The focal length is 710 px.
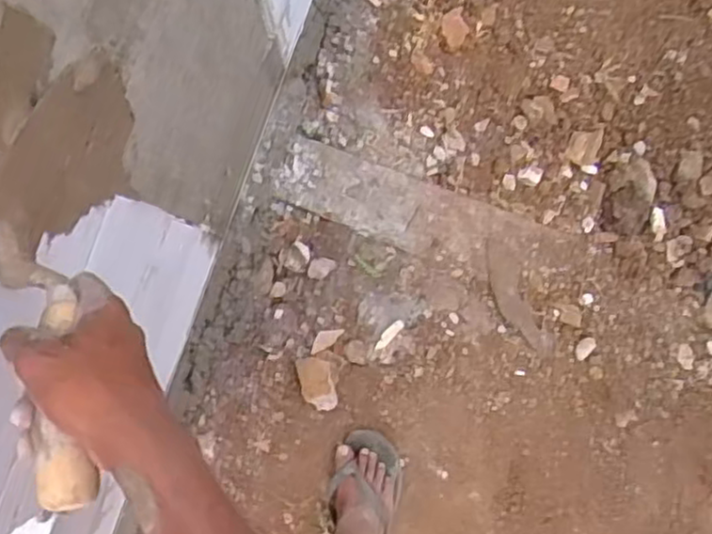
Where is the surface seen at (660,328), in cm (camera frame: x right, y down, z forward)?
(54.6, 11.0, 128.0)

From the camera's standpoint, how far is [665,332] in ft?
4.197

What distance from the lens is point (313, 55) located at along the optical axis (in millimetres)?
1295

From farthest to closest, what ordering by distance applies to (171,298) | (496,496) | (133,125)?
(496,496) > (171,298) > (133,125)

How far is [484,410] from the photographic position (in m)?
1.262

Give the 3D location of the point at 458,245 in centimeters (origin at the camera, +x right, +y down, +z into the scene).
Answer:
(18.7, -3.9, 130.0)

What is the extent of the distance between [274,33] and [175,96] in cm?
34.6

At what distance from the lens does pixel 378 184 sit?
1306mm

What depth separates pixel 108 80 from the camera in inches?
22.22

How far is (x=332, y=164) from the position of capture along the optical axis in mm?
1290

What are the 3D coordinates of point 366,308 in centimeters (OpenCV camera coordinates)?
(1.9, 7.6, 130.0)

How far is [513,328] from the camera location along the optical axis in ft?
4.228

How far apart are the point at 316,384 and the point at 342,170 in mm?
385

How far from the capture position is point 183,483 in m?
0.371

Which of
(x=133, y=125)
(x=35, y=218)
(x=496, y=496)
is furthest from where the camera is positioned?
(x=496, y=496)

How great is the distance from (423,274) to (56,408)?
96.4 cm

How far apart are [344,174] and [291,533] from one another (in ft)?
2.109

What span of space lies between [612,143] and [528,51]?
0.740 feet

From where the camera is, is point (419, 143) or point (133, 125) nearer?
point (133, 125)

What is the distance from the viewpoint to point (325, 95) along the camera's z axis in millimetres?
1317

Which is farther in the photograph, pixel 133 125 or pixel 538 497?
pixel 538 497

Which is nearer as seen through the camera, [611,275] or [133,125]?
[133,125]

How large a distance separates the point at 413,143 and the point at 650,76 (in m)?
0.433
